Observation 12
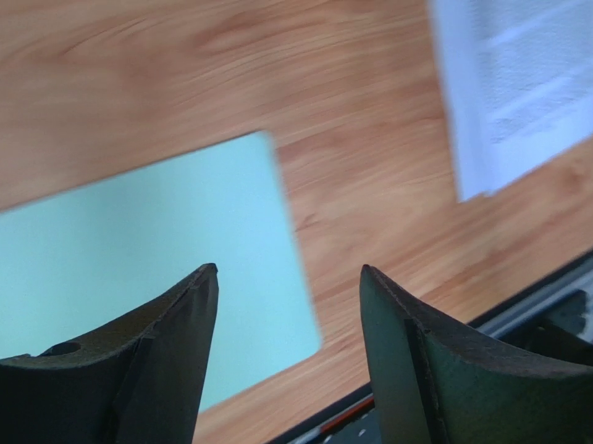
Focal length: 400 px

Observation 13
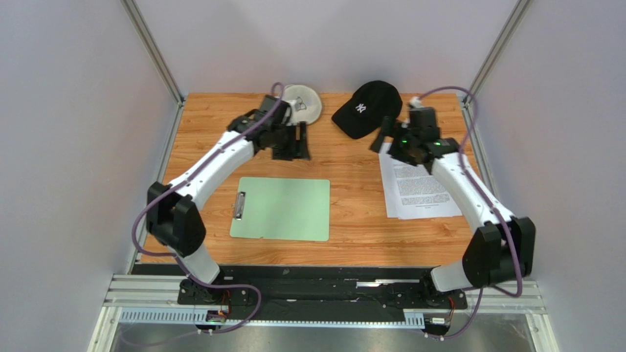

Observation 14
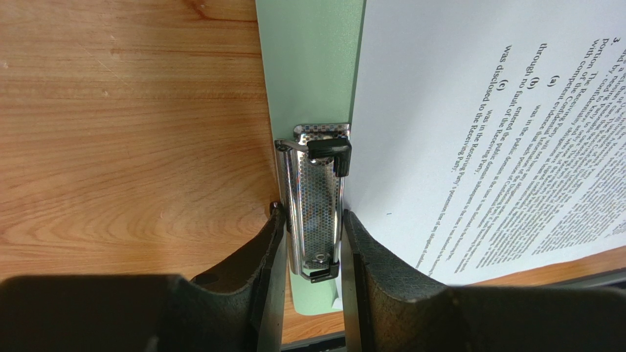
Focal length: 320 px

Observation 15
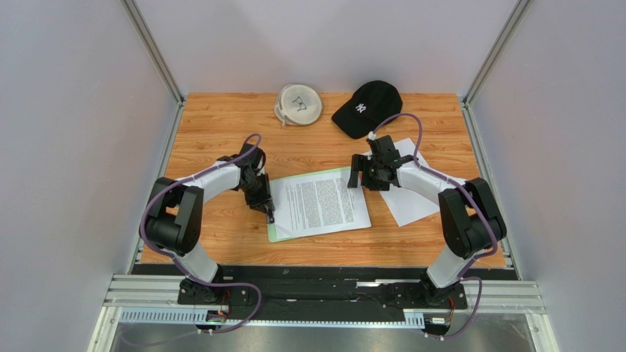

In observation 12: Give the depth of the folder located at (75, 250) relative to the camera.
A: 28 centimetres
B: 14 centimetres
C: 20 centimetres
A
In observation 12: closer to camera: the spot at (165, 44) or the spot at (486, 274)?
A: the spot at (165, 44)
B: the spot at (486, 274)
A
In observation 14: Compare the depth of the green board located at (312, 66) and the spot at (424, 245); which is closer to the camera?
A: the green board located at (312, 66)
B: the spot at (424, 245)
A
